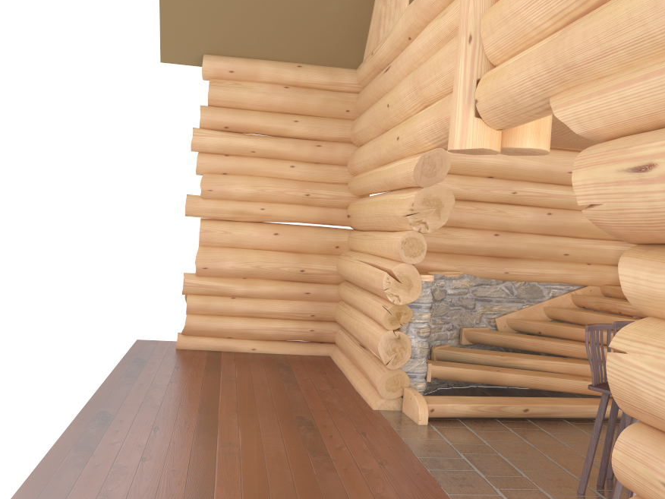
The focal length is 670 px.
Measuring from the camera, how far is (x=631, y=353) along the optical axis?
2817 mm

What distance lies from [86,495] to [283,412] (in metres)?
2.69

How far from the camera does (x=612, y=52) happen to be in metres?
3.23

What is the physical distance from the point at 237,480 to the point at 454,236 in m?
4.67

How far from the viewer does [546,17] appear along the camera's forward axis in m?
4.02

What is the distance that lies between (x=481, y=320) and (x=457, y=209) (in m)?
1.51

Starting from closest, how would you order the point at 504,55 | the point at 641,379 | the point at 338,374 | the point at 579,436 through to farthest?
the point at 641,379 → the point at 504,55 → the point at 579,436 → the point at 338,374

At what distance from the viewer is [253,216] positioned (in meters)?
10.2

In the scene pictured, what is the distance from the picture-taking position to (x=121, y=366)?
861 cm

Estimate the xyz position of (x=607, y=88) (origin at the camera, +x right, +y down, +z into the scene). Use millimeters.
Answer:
(1324, -774, 3239)

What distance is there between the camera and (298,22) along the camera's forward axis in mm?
9702

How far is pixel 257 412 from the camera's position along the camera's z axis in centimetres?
691

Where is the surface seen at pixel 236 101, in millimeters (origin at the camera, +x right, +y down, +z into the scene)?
(-1418, -2185, 9937)

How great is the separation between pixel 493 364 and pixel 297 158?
419 centimetres

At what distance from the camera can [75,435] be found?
5802mm

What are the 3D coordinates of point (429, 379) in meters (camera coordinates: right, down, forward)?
(1.09, 1.46, 7.60)

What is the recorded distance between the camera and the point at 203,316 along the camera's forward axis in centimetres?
1010

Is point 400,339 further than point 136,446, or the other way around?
point 400,339

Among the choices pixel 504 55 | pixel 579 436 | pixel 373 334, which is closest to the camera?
pixel 504 55

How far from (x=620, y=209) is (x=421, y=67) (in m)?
3.83

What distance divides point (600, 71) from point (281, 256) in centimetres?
718

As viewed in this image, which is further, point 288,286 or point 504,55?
point 288,286
